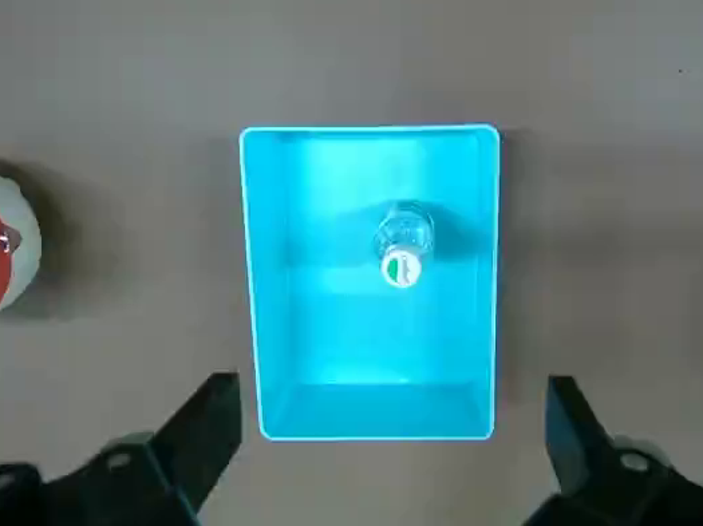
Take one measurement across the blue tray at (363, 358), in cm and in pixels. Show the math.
Physical span ≈ 33.3 cm
Edge pixels: (369, 127), (373, 438)
Apparent span = √((373 - 369)² + (438 - 127)²) = 311 px
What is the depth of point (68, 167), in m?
0.587
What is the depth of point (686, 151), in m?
0.583
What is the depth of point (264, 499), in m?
0.662
